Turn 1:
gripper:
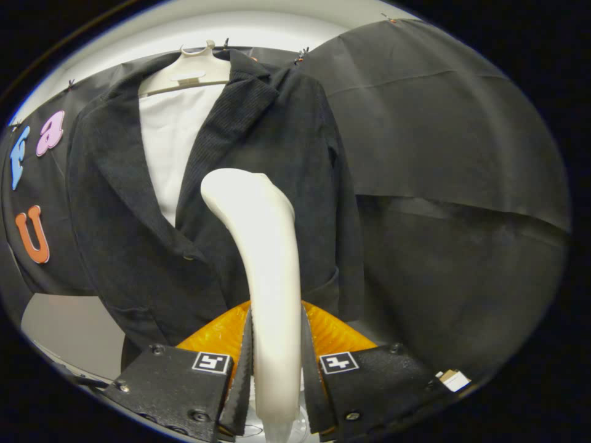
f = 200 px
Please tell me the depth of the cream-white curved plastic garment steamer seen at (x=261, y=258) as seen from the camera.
roughly 11.8 cm
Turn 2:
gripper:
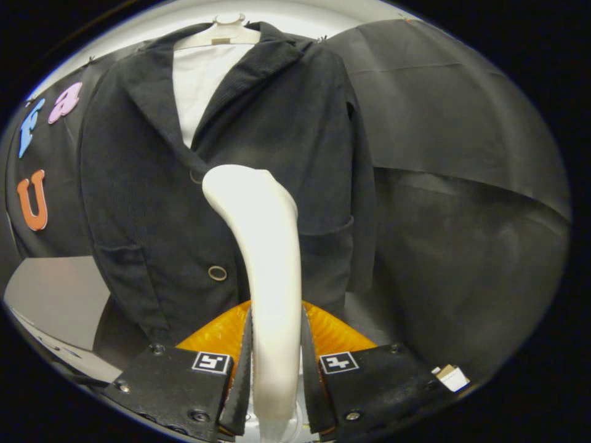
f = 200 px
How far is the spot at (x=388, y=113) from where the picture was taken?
roughly 42.8 cm
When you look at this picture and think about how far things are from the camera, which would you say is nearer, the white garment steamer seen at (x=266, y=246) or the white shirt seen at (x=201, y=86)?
the white garment steamer
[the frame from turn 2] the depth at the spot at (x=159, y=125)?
roughly 12.2 cm
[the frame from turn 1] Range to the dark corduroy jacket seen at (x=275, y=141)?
roughly 21.2 cm
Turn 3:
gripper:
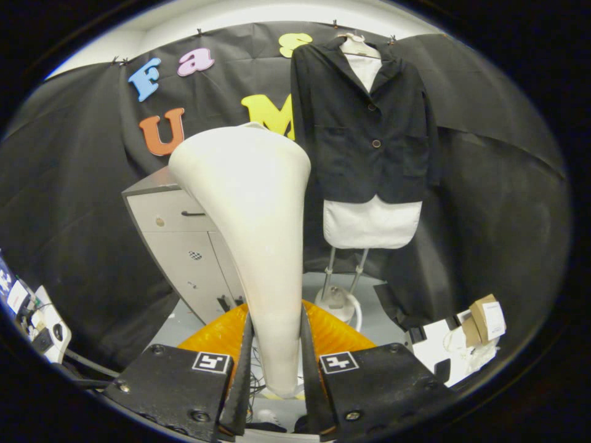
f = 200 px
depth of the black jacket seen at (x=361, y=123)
roughly 45.6 cm
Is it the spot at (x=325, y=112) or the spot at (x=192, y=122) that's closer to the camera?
the spot at (x=325, y=112)
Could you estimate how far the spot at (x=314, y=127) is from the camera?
roughly 48.6 cm
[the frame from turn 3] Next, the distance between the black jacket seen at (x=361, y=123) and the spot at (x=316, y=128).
roughly 12.9 cm
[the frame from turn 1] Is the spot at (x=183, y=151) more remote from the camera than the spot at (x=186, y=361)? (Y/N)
Y
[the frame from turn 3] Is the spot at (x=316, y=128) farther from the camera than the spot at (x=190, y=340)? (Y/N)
Y
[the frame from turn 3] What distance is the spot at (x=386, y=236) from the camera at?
roughly 60.0 cm
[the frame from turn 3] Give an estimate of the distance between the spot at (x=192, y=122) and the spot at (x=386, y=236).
roughly 104.0 cm
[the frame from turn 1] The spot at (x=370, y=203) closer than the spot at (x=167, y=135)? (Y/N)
N
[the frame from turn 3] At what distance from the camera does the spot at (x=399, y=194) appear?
roughly 53.5 cm
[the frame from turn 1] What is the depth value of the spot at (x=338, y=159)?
roughly 26.5 cm
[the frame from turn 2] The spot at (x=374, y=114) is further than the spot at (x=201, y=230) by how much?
roughly 27.6 cm
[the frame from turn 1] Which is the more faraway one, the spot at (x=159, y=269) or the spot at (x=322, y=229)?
the spot at (x=322, y=229)
